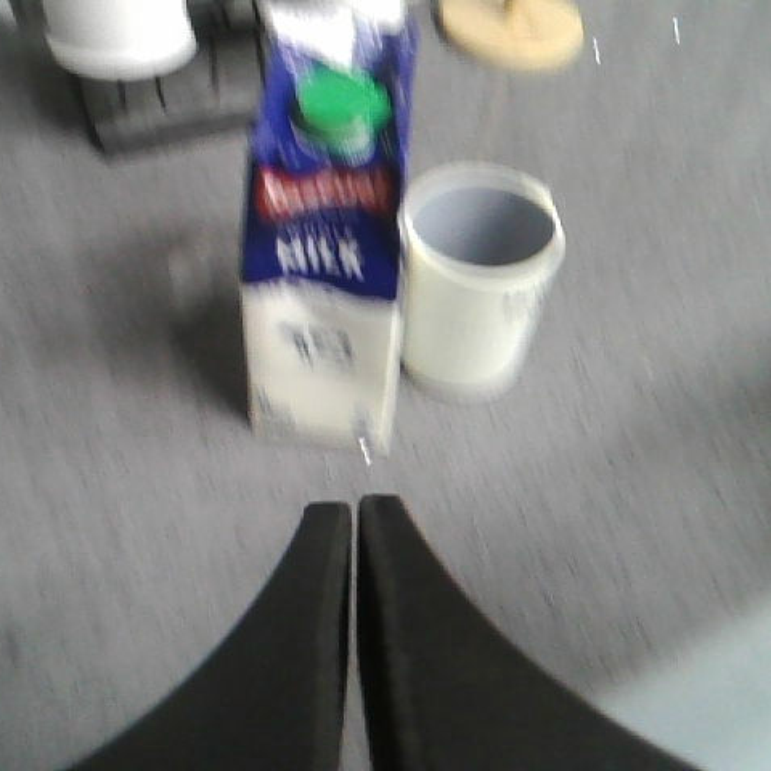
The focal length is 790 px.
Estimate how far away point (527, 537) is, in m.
0.399
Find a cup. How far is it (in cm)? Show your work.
Pixel: (101, 39)
Endpoints: (47, 40), (195, 40)
Apparent span = 195 - 47 = 148 px
Real span: about 9.4 cm
Distance from the camera = focal length * real span / apparent span = 790 * 9.4 / 148 = 50.2 cm
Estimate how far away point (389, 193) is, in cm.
30.6
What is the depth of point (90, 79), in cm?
62.3
